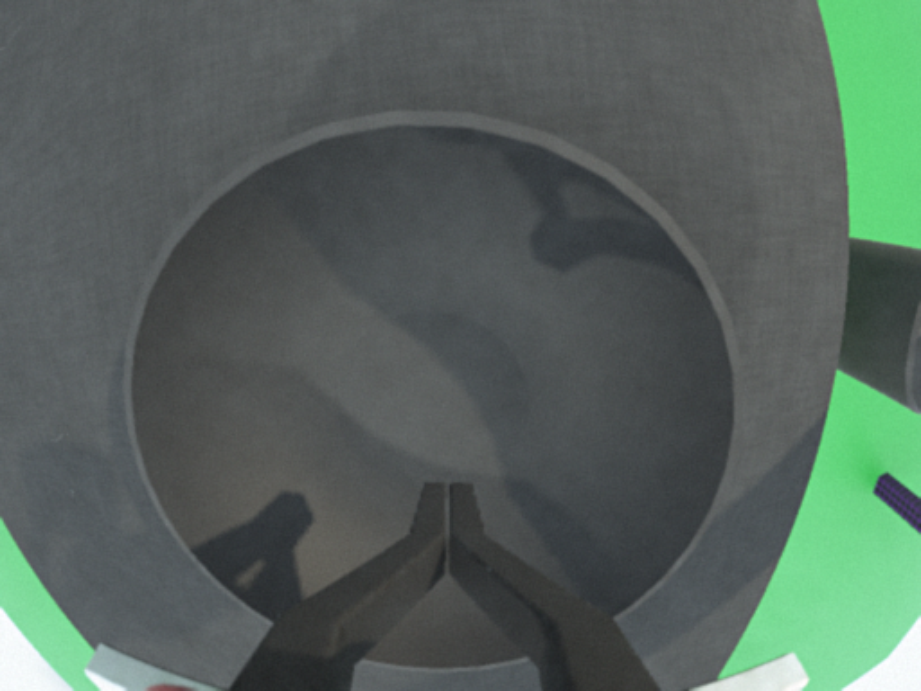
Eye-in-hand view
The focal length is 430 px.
Operator: Is 30 millimeters more than the distance from the fingertips to the bowl at 432,364?
a. No
b. Yes
Robot: a
Operator: how far is the surface at 74,69 off the gripper centerline, left or right?
a. 165 millimeters right
b. 165 millimeters left
Robot: b
Operator: tcp to the surface at 211,634 along the approach axis, how far
a. 94 millimeters
b. 153 millimeters
c. 249 millimeters
d. 58 millimeters
Robot: d
Operator: Measure the gap from the fingertips to the surface at 803,90.
a. 334 millimeters
b. 198 millimeters
c. 955 millimeters
d. 565 millimeters
Robot: b
Operator: How far past the fingertips, in the pointing direction, is the surface at 74,69?
a. 669 millimeters
b. 308 millimeters
c. 142 millimeters
d. 65 millimeters
Robot: d
Operator: On which side, left or right, of the fingers is the surface at 211,634?
a. right
b. left
Robot: b
